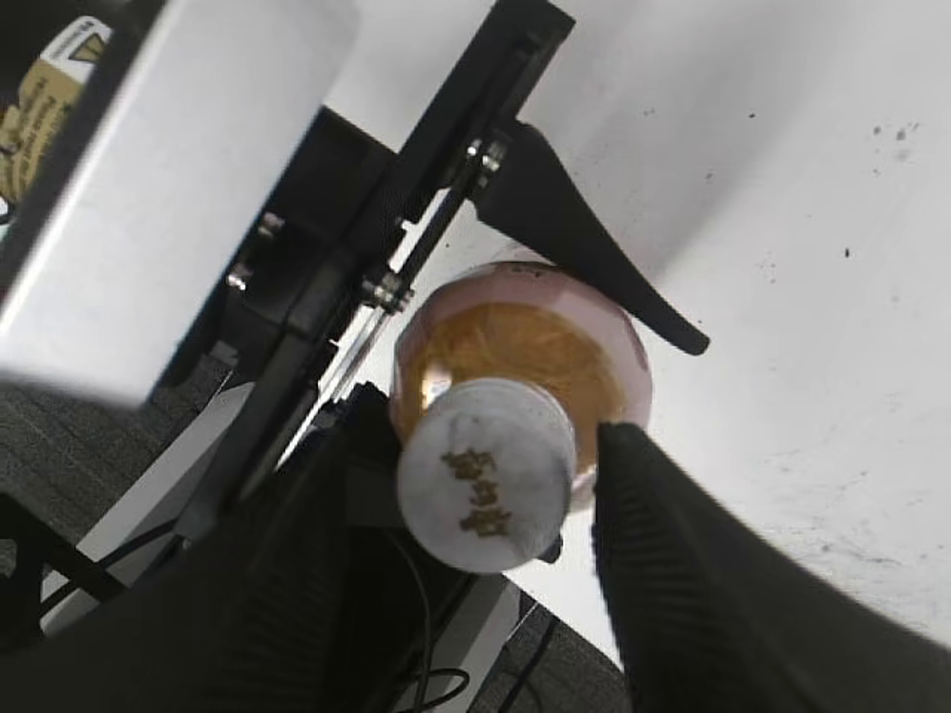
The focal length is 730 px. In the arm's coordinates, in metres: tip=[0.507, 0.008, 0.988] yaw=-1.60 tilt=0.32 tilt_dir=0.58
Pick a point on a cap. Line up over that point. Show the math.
Cap: at (483, 473)
Going straight down, the gripper lands at: (471, 481)
Offset right in the image ≈ 0.003 m
Offset up in the image ≈ 0.002 m
Image right, in the arm's axes = (cos(yaw), sin(yaw)) = (cos(-1.60), sin(-1.60)) = (-0.029, -1.000)
Image up, in the arm's axes = (-sin(yaw), cos(yaw)) = (1.000, -0.029)
Move = offset right * image right + offset up * image up = 0.003 * (-0.029, -1.000) + 0.002 * (1.000, -0.029) = (0.002, -0.003) m
Target = tip + move = (0.507, 0.008) + (0.002, -0.003) = (0.509, 0.005) m
Length of the move = sqrt(0.002^2 + (-0.003)^2) = 0.004 m
Already lined up (within 0.02 m)? 0.004 < 0.02, so yes
